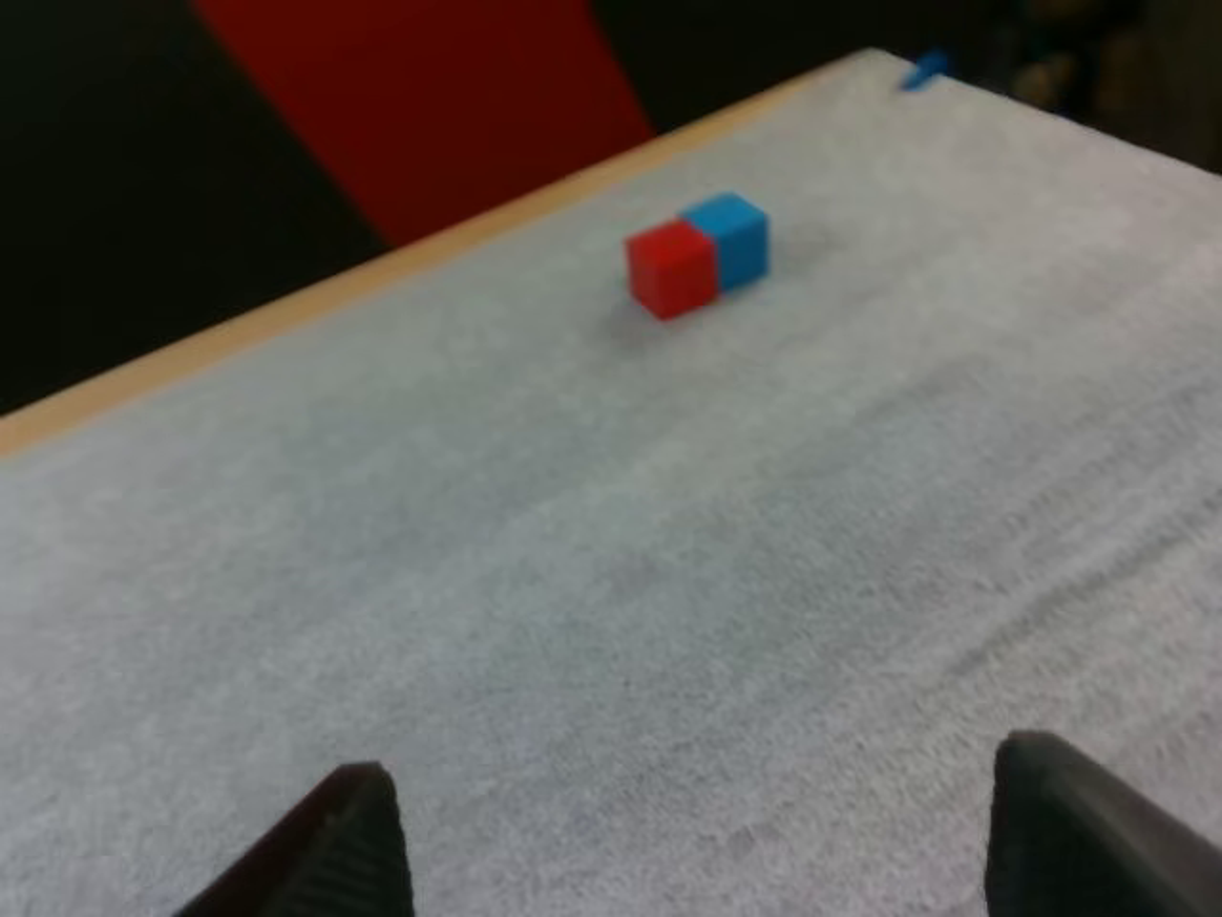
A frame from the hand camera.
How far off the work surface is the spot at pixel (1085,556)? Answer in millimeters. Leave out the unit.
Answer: 0
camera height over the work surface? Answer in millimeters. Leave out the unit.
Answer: 382
